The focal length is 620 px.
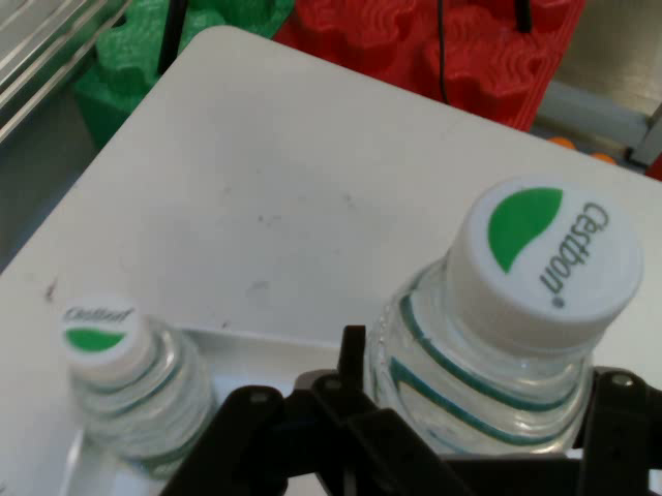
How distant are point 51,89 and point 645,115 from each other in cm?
111.5

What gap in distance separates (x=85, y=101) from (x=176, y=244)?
29.3 cm

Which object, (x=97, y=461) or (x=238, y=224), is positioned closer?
(x=97, y=461)

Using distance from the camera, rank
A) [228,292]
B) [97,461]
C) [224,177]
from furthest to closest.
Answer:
[224,177], [228,292], [97,461]

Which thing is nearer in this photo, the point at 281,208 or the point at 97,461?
the point at 97,461

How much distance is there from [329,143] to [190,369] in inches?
11.73

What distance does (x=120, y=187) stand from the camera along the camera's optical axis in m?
0.494

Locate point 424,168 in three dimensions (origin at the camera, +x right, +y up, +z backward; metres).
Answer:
(0.078, 0.066, -0.524)

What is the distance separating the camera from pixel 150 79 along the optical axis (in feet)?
2.103

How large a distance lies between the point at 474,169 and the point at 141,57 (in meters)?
0.358

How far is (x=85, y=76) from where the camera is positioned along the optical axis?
661 mm

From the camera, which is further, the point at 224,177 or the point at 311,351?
the point at 224,177

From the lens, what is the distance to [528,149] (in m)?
0.540

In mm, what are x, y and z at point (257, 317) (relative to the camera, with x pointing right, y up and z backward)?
(-53, -50, -444)

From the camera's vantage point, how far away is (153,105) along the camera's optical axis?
54.1 centimetres

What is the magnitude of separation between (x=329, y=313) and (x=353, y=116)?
0.193m

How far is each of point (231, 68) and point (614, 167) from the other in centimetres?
34.7

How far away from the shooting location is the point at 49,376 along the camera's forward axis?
1.357 feet

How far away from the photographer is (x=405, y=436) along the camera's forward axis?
10.5 centimetres

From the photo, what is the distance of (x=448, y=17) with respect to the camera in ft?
2.286

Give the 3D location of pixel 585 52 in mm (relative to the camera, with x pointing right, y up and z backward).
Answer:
(560, 431, -1393)

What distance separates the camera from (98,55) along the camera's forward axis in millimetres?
642

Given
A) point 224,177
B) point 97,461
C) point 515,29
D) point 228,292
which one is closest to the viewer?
point 97,461
